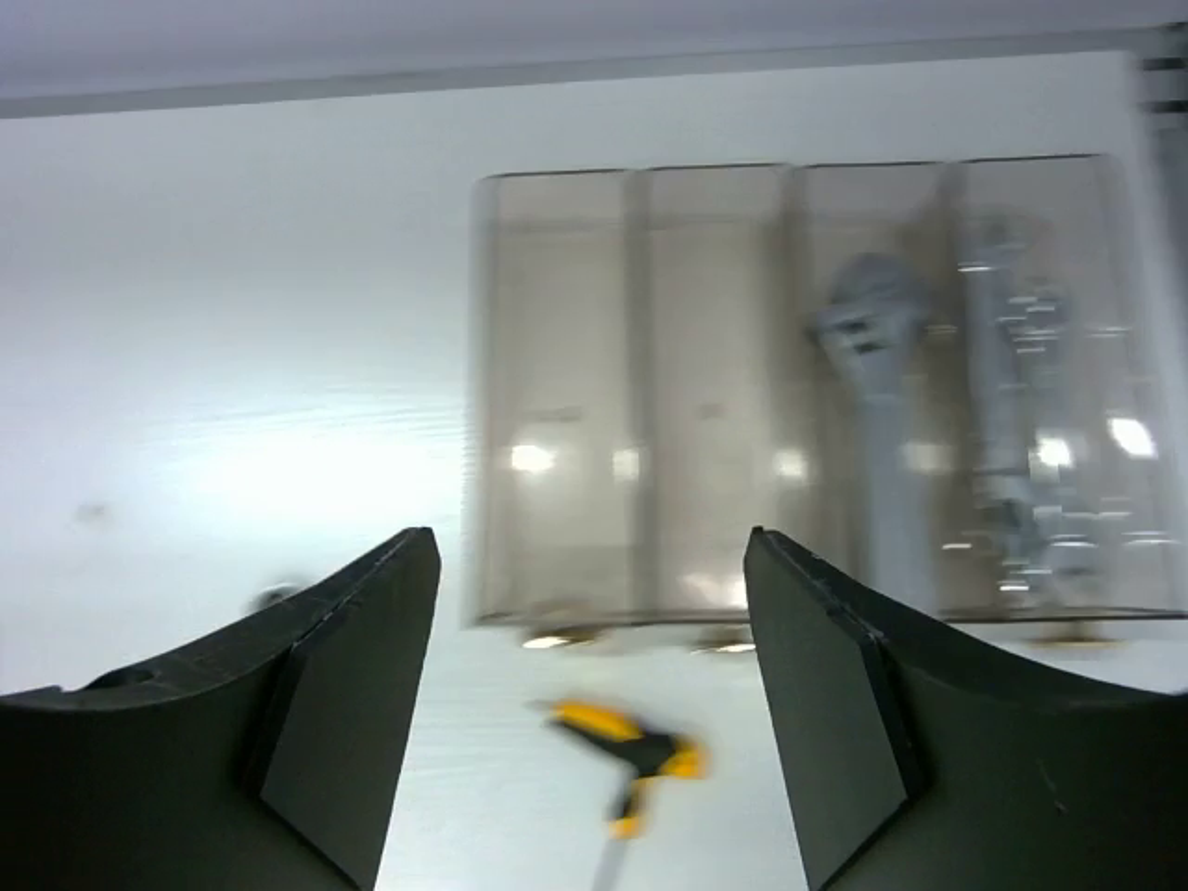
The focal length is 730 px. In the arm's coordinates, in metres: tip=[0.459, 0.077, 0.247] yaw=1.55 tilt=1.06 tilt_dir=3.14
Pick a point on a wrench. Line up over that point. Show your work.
Wrench: at (867, 329)
Where the gripper would land: (614, 575)
Offset right in the picture ≈ 0.143 m
Offset up in the picture ≈ 0.134 m
Picture right, in the arm's axes = (cos(yaw), sin(yaw)) = (cos(1.55), sin(1.55)) = (0.021, 1.000)
Picture up, in the arm's axes = (-sin(yaw), cos(yaw)) = (-1.000, 0.021)
Move = offset right × picture right + offset up × picture up = 0.143 × (0.021, 1.000) + 0.134 × (-1.000, 0.021) = (-0.131, 0.146) m
New position = tip + move = (0.459, 0.077) + (-0.131, 0.146) = (0.328, 0.223) m
Length of the move = √((-0.131)² + 0.146²) = 0.196 m
Already lined up (within 0.02 m)? 0.196 ≥ 0.02, so no
